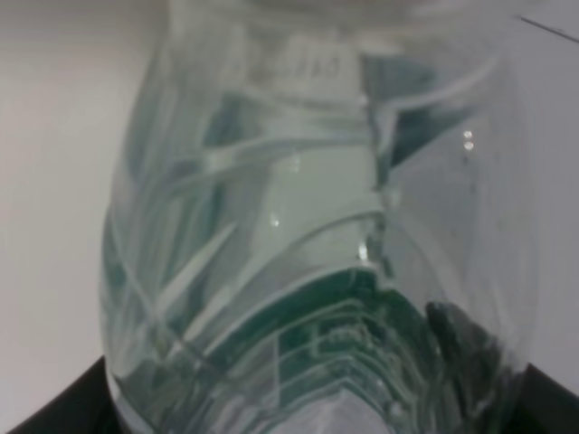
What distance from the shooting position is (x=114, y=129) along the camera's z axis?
9.48 inches

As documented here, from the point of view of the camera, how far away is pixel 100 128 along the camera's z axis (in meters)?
0.234

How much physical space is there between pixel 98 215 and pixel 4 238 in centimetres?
4.5

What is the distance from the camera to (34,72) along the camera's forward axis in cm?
20.0

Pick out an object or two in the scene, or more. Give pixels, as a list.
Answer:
- bottle [308,226]

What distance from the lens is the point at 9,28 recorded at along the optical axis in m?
0.186

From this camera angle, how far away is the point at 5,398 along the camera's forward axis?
0.262 m

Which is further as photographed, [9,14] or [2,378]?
[2,378]

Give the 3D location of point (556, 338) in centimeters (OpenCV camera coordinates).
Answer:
(15.3, 7.0, 32.0)

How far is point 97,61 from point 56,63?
0.059 ft

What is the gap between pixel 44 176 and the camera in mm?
222

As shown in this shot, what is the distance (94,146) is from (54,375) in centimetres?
12.5

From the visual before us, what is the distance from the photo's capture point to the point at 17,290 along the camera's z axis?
237mm

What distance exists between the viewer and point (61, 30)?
20.1cm

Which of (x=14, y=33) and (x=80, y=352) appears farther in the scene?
(x=80, y=352)

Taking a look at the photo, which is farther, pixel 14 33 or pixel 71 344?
pixel 71 344

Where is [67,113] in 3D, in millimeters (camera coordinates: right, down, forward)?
(-88, -41, 218)

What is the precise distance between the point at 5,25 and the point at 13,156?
48 mm
